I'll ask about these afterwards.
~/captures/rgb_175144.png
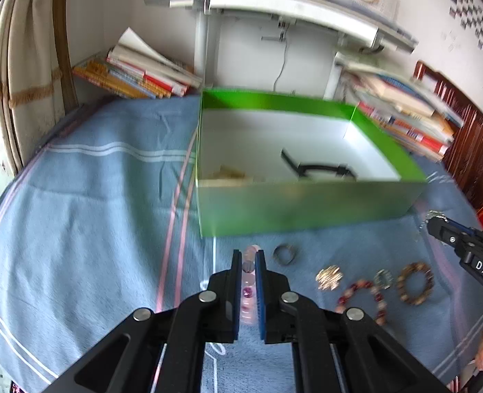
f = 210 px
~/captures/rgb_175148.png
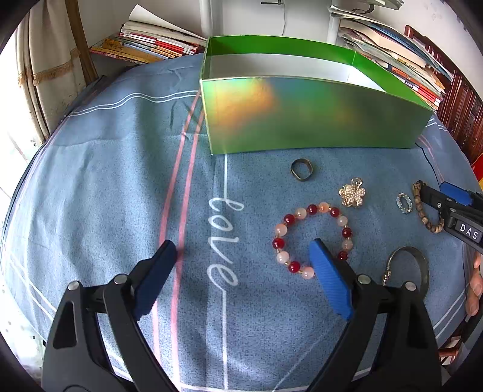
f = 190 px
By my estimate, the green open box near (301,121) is 14.1 centimeters from the camera.
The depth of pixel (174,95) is 24.0 centimeters.
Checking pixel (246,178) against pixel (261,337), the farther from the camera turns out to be pixel (246,178).
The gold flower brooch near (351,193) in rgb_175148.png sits 13.0 centimeters from the camera.
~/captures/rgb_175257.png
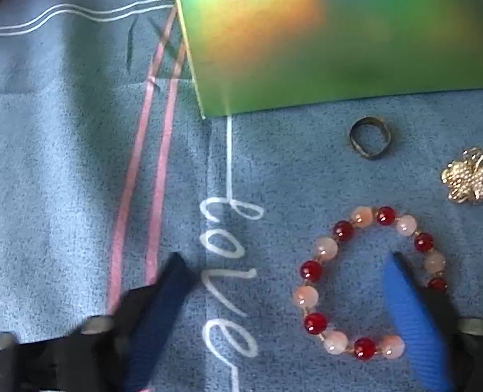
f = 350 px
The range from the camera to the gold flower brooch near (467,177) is 12.5 centimeters.
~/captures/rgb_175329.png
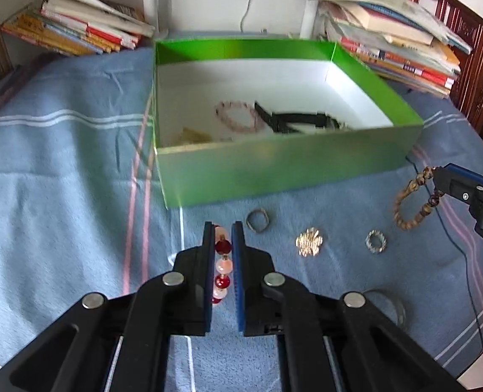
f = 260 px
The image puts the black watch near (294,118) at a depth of 30.0 centimeters.
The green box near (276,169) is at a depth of 21.7 centimeters.
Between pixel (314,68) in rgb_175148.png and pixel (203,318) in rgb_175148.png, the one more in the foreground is pixel (203,318) in rgb_175148.png.
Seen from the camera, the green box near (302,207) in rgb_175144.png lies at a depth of 18.5 centimeters.
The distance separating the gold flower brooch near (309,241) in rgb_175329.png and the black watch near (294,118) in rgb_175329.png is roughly 15.9 centimeters.
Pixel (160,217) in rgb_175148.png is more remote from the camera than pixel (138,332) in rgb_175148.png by 9.3 centimeters.
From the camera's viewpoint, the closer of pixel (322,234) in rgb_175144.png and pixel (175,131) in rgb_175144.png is pixel (322,234) in rgb_175144.png.
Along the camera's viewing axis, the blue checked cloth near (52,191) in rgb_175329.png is 21.9 centimeters out.
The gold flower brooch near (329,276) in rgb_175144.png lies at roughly 17.1 centimeters from the camera.
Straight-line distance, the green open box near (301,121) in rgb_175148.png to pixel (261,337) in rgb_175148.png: 16.2 centimeters.
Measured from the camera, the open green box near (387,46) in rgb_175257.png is 13.7 centimeters away.
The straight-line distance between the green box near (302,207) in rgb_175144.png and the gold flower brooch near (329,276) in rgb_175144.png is 7.0 centimeters.
